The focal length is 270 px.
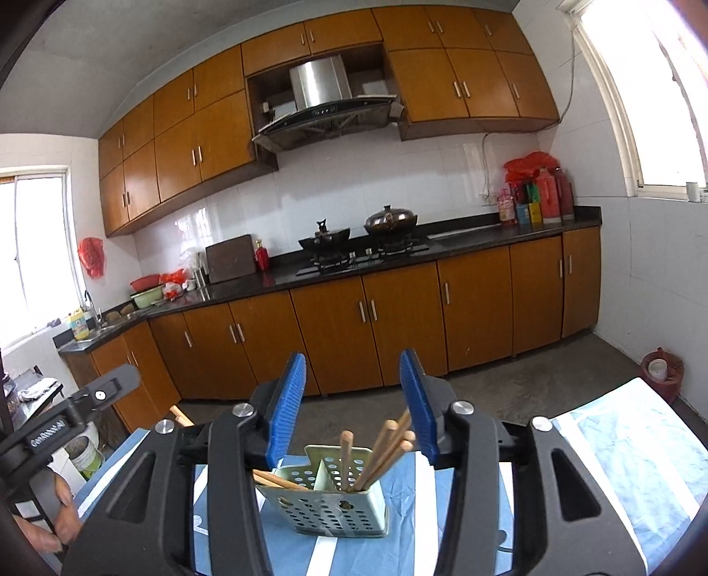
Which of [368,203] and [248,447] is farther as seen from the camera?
[368,203]

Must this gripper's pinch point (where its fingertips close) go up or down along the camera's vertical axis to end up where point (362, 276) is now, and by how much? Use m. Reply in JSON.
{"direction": "up", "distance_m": 0.091}

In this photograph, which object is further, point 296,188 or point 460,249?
point 296,188

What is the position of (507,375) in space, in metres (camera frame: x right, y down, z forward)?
(0.889, 0.511, 1.349)

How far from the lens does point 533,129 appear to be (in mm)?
1445

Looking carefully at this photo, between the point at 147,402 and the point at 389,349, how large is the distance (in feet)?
5.39

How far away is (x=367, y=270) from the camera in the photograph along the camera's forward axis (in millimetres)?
1331

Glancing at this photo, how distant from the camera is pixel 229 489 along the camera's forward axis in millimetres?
47

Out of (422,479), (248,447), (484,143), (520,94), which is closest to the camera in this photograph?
(248,447)

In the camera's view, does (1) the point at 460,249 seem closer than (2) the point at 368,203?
Yes

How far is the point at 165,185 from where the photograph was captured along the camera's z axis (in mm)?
1475

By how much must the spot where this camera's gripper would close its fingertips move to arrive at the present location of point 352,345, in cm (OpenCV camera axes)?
(-0.9, 27.1, 131.5)

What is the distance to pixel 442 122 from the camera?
1.35 metres

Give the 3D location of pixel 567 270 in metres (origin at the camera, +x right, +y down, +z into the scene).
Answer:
(1.242, -0.100, 1.233)

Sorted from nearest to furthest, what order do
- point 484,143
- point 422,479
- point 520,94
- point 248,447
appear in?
point 248,447 → point 422,479 → point 520,94 → point 484,143

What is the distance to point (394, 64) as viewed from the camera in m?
1.21

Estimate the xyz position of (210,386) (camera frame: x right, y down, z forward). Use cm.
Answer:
(-98.3, 67.8, 160.8)

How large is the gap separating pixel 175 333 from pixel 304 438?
1.07 m

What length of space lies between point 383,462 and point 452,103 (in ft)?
5.62

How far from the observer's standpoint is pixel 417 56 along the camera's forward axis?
1180mm

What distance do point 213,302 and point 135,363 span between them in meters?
0.75

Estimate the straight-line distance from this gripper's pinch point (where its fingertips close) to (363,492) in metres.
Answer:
0.17

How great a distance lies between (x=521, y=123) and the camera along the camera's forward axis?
1.34m

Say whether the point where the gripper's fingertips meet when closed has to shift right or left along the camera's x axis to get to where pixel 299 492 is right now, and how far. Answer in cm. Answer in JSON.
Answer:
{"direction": "left", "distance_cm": 5.7}

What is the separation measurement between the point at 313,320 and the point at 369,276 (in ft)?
1.23

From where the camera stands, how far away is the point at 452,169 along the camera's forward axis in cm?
169.0

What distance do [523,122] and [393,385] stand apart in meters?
1.92
